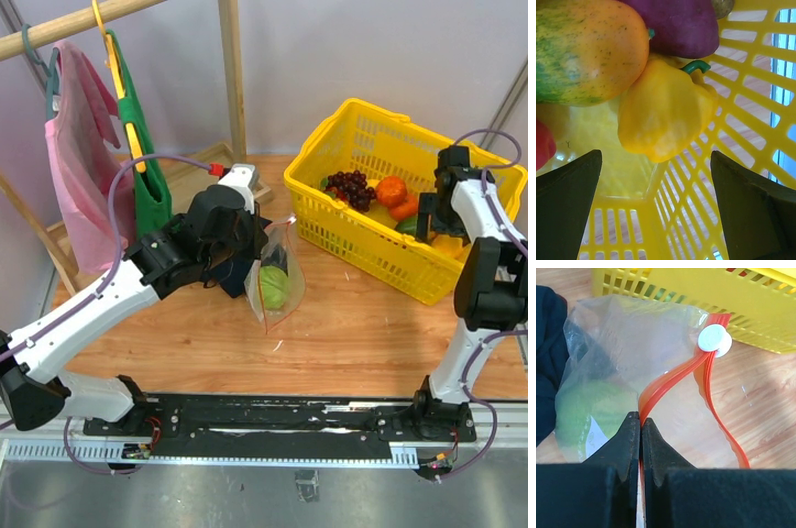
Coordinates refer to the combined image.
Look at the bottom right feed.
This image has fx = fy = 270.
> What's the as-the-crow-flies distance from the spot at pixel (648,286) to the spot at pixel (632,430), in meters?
0.275 m
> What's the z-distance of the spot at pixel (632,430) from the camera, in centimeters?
11.7 cm
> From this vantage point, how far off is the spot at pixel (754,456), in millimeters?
498 mm
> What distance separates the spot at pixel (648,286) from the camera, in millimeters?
341 mm
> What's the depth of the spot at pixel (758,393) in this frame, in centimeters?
51.7 cm
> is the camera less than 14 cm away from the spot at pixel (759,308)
no
